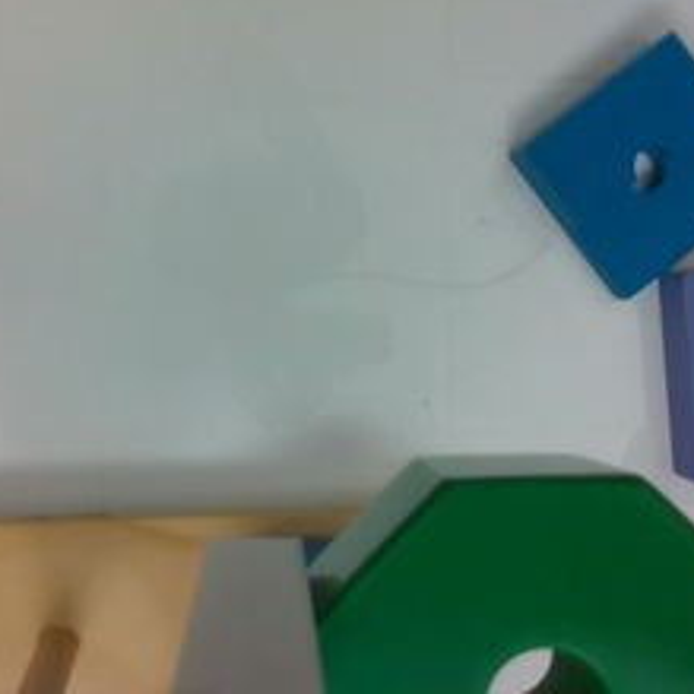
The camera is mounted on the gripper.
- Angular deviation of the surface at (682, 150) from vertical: 78°
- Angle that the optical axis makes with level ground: 80°
